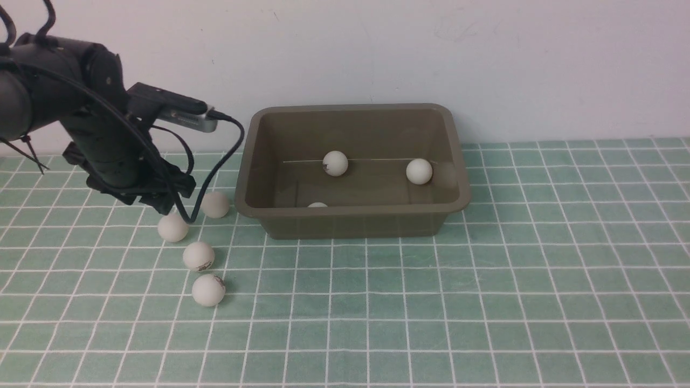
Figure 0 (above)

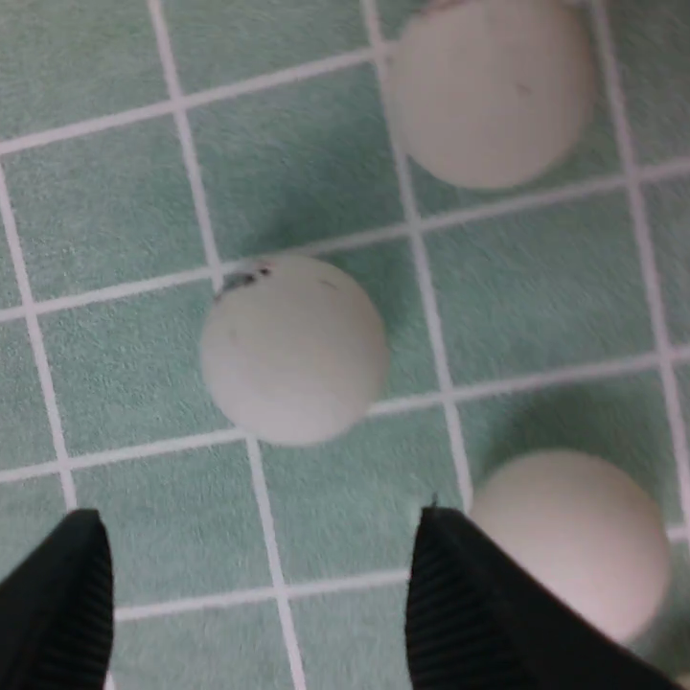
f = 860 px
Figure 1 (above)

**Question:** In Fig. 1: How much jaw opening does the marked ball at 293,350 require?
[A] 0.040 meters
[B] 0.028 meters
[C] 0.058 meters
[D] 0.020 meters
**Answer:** A

